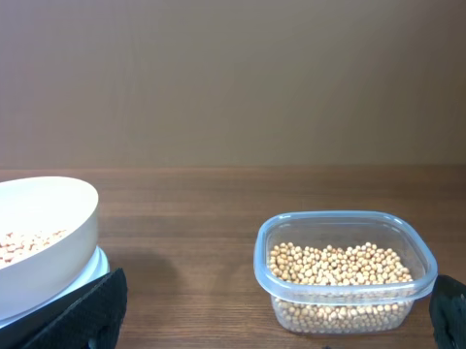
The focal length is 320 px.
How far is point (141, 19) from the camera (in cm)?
51.4
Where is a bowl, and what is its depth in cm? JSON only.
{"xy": [328, 309], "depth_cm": 26.2}
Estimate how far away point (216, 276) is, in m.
0.36
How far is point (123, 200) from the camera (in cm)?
51.0
